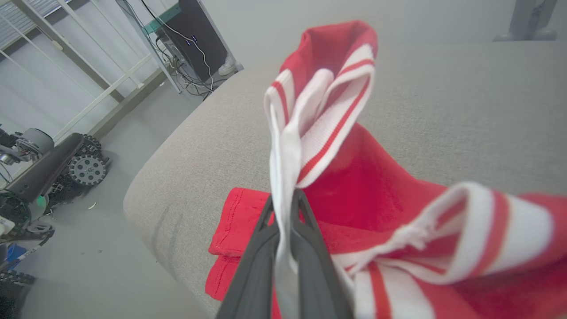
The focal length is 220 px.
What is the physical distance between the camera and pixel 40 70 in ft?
4.42

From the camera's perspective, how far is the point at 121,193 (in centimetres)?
113.3

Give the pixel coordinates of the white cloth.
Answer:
(283, 177)

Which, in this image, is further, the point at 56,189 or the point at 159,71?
the point at 159,71

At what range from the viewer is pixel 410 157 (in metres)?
0.22

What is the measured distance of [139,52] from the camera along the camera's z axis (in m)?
1.71

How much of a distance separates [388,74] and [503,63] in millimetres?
134

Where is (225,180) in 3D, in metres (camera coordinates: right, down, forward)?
(-0.086, 0.032, 0.328)

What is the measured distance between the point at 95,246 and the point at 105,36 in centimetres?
148.0

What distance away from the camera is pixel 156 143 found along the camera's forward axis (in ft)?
4.37

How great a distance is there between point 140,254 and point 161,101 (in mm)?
1257

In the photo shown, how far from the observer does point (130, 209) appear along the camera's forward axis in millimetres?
441

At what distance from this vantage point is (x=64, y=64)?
142.7 cm

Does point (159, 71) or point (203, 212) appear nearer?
point (203, 212)

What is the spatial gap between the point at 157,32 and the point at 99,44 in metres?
0.60

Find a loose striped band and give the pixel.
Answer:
(465, 222)

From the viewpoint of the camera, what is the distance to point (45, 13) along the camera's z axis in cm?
126.7

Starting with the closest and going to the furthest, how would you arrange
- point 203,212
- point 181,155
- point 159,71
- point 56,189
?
point 203,212, point 181,155, point 56,189, point 159,71

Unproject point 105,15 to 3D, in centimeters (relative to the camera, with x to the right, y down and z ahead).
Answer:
(-125.8, -101.4, 147.9)
